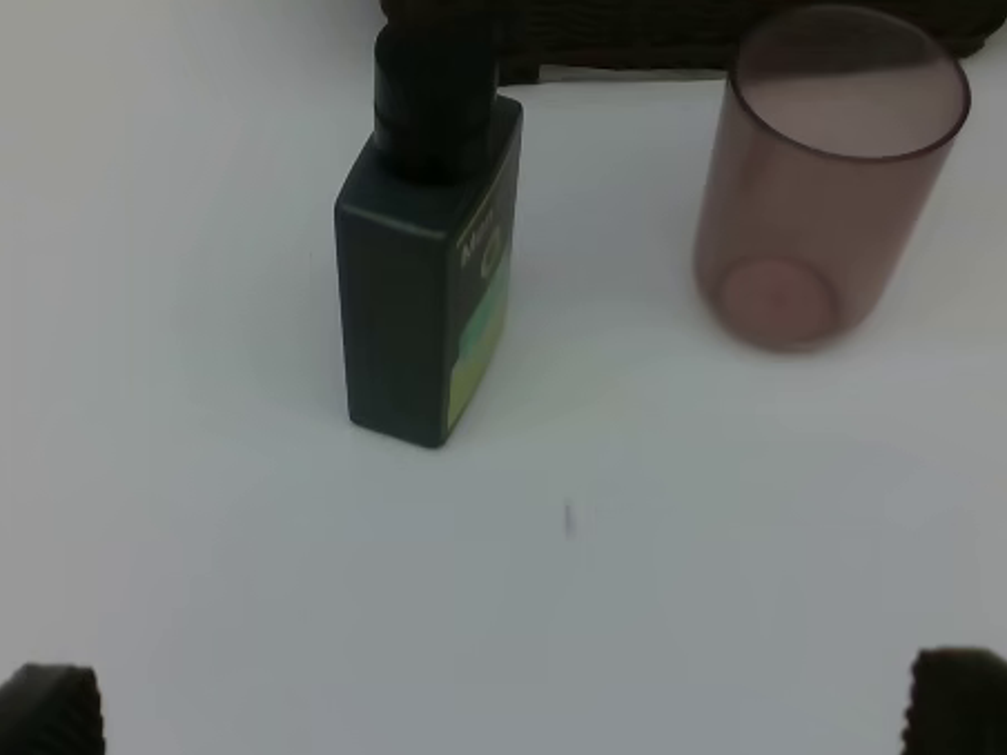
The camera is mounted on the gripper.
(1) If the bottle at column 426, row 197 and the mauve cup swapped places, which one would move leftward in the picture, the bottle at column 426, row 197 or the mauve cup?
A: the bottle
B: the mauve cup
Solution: B
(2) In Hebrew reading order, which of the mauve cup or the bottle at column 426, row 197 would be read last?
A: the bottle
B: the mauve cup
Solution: A
